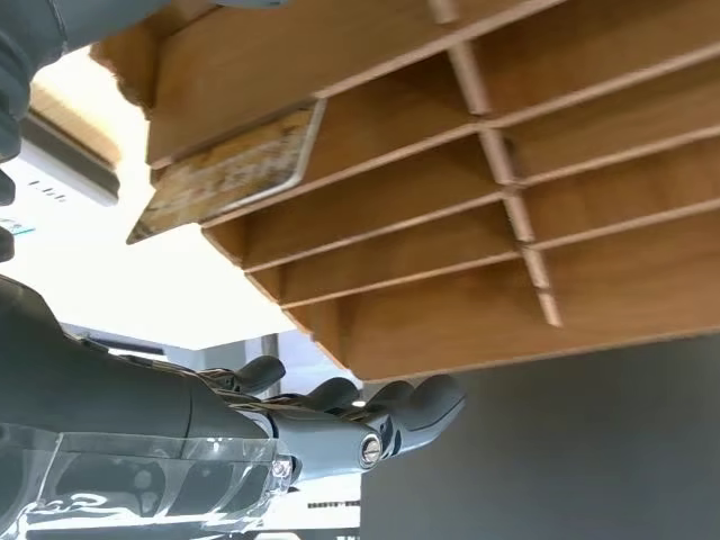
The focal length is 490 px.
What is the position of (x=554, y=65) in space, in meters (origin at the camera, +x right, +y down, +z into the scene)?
(0.046, -0.049, 0.118)

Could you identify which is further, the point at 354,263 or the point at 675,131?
the point at 354,263

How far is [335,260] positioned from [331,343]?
4.6 centimetres

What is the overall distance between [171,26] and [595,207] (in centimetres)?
14.9

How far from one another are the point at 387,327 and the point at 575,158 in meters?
0.119

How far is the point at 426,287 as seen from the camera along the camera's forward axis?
224 millimetres

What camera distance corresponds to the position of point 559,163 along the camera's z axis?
13.2 centimetres

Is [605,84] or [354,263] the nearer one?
[605,84]

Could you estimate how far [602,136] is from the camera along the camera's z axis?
0.425 ft

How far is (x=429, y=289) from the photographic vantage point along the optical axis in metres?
0.223

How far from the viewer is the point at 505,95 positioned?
0.121m

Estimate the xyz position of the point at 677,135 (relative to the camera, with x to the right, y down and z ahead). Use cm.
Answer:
(7.8, -3.3, 12.2)

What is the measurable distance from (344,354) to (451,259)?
81mm

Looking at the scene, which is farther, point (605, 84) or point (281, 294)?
point (281, 294)

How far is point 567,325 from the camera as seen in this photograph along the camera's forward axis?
0.191 metres

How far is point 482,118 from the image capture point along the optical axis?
0.399ft

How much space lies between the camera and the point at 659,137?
123 millimetres

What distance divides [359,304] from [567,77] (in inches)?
5.65

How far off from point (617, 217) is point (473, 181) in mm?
44

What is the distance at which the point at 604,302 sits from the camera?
7.39 inches

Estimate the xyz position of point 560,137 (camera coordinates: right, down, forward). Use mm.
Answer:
(55, -36, 135)
